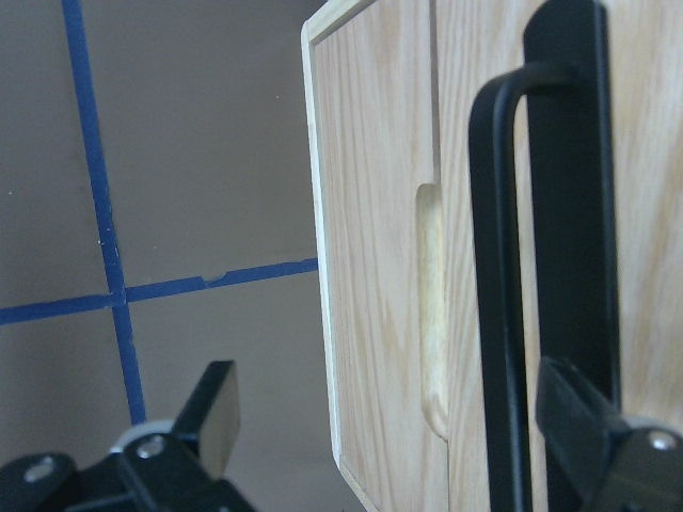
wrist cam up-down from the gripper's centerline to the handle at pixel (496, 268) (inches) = 1.5 up
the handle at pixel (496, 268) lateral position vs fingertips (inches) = 1.2 to the right
